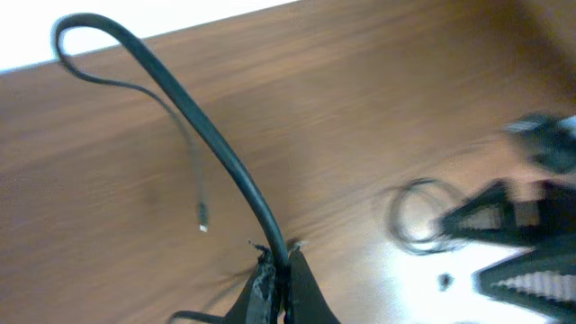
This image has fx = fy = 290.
<question>Estimate the camera's range to the spot at column 128, row 243. (Unit: millimeters)</question>
<answer>about 387 mm</answer>
<question>Is the spot at column 97, row 92 less than 1000 mm away from where the picture was taken? Write 1 for yes and 0 for no.</question>
<answer>1</answer>
<question>How far away does the spot at column 122, row 215 sit from the point where this was shot? (Unit: millimeters)</question>
<answer>about 396 mm</answer>
<question>The spot at column 332, row 150 and the spot at column 106, row 150: which of them is farther from the lens?</question>
<answer>the spot at column 332, row 150</answer>
<question>Give me the difference in range between the spot at column 267, row 96 and the spot at column 513, row 273, the first being farther. (Unit: millimeters)</question>
<answer>about 311 mm</answer>
